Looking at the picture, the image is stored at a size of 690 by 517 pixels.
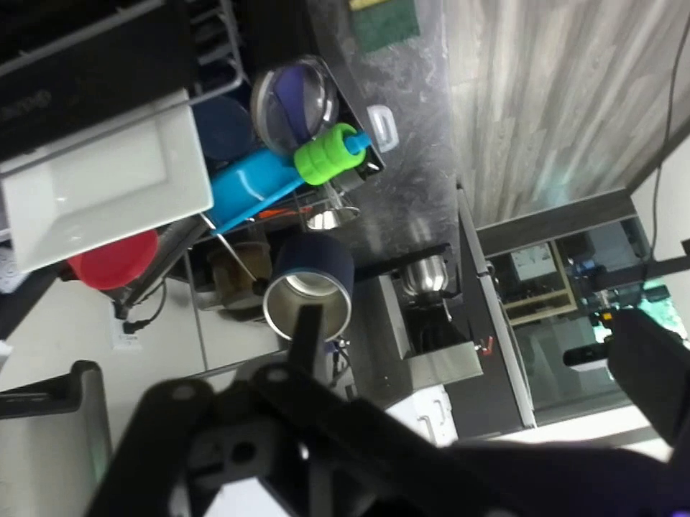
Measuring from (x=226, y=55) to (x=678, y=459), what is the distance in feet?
1.347

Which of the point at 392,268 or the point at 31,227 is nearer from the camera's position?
the point at 31,227

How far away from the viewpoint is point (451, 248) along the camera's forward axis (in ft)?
6.089

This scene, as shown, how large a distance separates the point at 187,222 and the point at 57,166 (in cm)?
18.5

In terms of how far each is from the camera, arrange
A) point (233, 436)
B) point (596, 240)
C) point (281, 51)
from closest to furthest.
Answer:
point (233, 436)
point (281, 51)
point (596, 240)

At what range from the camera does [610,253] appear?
5.577 metres

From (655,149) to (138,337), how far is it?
463.9 centimetres

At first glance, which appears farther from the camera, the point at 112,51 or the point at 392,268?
the point at 392,268

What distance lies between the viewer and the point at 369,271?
1.877 meters

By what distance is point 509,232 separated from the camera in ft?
18.635

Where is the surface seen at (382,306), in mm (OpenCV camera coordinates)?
(137, 178, 1926)

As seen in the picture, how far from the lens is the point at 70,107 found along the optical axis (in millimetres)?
451

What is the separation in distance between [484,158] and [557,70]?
1.012 metres

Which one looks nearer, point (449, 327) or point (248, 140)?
point (248, 140)

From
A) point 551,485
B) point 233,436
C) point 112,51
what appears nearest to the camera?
point 551,485

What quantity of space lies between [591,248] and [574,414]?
1.828 metres

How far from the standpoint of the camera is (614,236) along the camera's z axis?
5585 mm

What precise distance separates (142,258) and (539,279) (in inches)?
235.39

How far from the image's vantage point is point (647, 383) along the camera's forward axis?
0.137 meters

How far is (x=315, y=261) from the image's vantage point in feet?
1.750

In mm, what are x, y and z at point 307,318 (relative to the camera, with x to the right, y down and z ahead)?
(-10, 17, 147)

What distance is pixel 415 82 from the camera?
777 millimetres

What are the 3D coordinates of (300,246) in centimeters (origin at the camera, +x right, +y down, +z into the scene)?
(-4.6, -1.3, 56.0)
